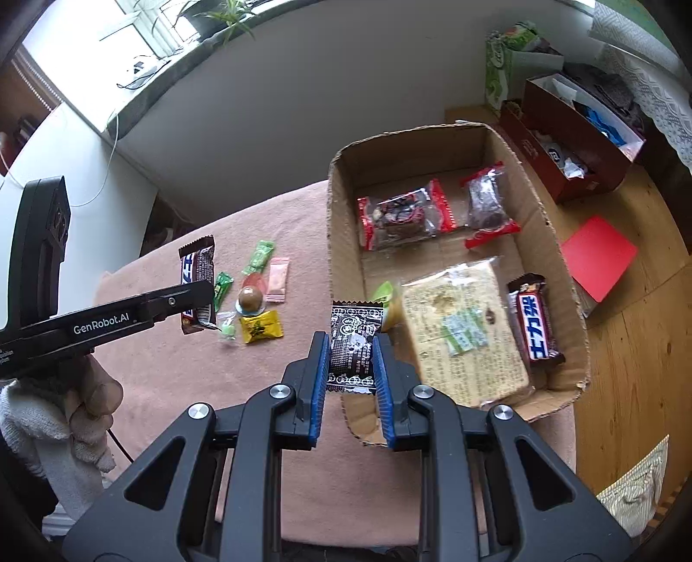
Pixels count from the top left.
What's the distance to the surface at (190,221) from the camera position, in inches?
35.9 in

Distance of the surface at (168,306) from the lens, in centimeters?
14.6 cm

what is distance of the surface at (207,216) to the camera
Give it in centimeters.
92.0 cm

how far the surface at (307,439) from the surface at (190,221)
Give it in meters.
1.074 m

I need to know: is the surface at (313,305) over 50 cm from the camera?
No

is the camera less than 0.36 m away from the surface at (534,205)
Yes

